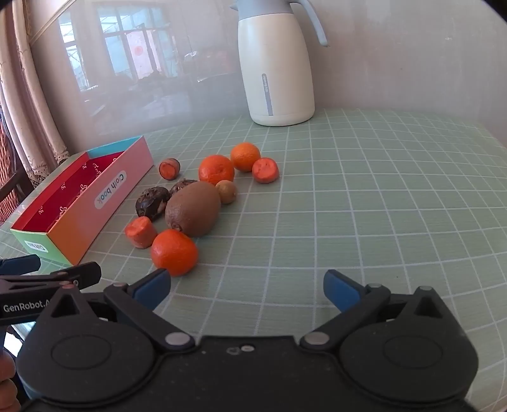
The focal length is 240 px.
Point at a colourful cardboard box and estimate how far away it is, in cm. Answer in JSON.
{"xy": [66, 218], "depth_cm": 21.2}
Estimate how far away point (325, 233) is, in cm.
20.0
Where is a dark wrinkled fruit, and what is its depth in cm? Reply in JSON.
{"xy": [150, 205], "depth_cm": 24.9}
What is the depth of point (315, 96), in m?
0.459
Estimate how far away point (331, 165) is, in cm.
28.0
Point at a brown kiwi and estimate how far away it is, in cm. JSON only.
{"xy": [192, 210], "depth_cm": 20.0}
